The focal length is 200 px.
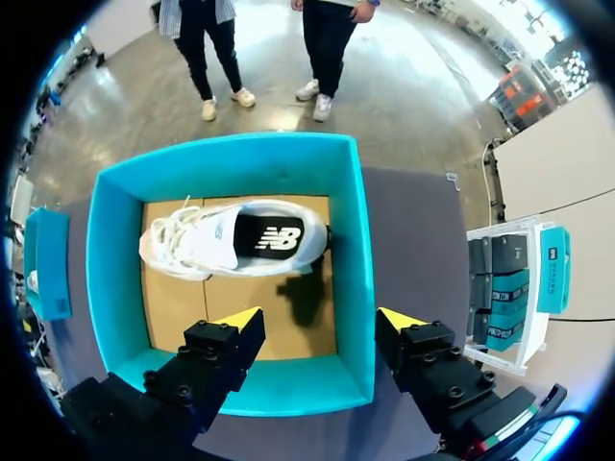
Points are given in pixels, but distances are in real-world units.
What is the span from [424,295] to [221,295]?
0.359 metres

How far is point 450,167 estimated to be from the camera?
1382 mm

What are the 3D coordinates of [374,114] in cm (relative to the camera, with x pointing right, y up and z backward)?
(41.4, 94.7, -133.6)

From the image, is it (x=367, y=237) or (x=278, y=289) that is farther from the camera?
(x=278, y=289)

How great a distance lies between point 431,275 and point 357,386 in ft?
0.840

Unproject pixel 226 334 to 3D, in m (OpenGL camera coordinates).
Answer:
(-0.041, -0.042, -0.073)

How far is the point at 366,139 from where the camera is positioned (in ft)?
4.205

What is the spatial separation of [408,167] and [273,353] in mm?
1420

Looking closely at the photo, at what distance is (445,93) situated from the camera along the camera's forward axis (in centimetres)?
160.5

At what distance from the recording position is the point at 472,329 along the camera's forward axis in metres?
0.925

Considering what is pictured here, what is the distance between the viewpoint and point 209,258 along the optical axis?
176mm

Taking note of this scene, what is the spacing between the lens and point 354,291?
216 mm

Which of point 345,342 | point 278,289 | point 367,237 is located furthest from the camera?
point 278,289

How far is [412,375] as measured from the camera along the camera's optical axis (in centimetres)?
6.1

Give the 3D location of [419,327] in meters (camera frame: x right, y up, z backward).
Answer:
(0.046, -0.042, -0.079)

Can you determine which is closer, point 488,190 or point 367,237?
point 367,237

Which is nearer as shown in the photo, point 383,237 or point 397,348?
point 397,348

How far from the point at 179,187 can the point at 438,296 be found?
1.651 ft

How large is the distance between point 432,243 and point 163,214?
51.0cm

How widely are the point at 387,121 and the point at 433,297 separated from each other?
1.464 meters

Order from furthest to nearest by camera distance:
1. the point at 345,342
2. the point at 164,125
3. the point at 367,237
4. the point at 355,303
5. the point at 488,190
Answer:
1. the point at 488,190
2. the point at 164,125
3. the point at 345,342
4. the point at 355,303
5. the point at 367,237

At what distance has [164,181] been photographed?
222 mm

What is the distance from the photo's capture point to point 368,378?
6.66 inches
